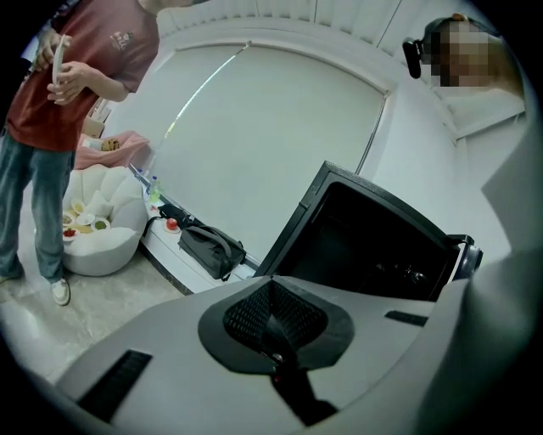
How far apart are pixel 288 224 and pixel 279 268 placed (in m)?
0.091

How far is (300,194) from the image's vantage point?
89.1 cm

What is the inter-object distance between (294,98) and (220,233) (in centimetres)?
126.5

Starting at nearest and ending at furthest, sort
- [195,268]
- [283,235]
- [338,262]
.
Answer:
[283,235], [338,262], [195,268]

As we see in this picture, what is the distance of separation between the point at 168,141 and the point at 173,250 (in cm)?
106.8

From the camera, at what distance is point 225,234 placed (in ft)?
2.901

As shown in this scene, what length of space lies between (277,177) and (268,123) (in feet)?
1.503

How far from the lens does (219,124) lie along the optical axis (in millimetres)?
927

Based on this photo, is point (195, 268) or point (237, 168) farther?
point (237, 168)

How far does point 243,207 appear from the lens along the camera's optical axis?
929 mm

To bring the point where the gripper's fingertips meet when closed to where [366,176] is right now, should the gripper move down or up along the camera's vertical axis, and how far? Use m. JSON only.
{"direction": "up", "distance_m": 0.312}

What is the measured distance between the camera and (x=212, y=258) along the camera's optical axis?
0.645 meters

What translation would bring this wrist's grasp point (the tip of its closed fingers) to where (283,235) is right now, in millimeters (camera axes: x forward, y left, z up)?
(145, -18, 12)

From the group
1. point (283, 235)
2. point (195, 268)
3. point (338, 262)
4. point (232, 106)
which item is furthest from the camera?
point (232, 106)

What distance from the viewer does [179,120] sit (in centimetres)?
96.3

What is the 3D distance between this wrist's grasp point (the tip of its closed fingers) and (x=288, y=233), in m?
0.146

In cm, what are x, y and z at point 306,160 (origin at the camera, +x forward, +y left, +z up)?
(88.0, -26.1, 40.3)

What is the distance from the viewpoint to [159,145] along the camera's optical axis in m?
0.989

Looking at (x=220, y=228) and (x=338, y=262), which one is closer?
(x=338, y=262)

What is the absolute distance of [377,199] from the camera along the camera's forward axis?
0.195 m

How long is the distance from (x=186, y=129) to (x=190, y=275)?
1274 millimetres

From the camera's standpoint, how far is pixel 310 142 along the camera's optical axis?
0.873 metres

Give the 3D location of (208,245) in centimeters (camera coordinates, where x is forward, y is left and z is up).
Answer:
(73.0, 38.4, -18.9)

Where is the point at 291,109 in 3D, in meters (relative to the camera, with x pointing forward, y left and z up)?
(0.874, -0.168, 0.873)

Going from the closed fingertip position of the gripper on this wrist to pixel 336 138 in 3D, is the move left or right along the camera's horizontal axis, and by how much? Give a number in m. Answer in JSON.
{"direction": "right", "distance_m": 0.504}

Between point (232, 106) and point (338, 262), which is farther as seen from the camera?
point (232, 106)

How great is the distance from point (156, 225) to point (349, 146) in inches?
62.74
